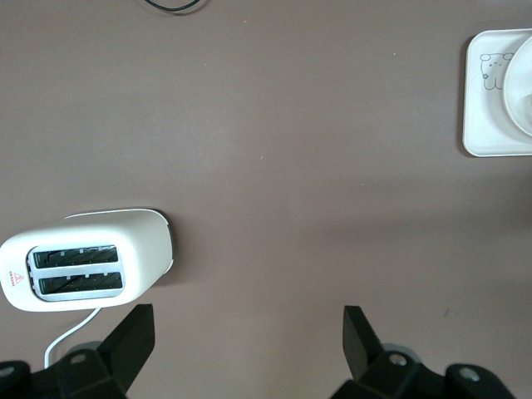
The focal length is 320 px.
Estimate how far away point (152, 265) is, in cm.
52.2
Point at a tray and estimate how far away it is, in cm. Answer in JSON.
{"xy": [486, 125], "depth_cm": 58.8}
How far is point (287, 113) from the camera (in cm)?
59.3
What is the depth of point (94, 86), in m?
0.590
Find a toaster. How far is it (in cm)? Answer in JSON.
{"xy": [87, 266], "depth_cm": 49.6}
